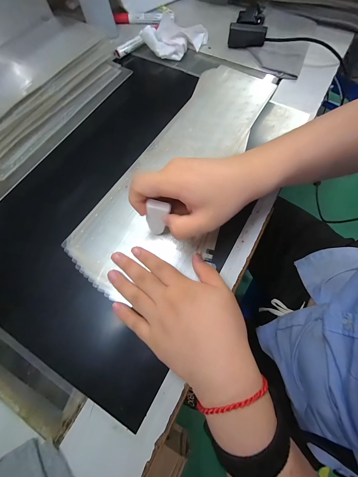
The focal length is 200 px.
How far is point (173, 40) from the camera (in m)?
0.36
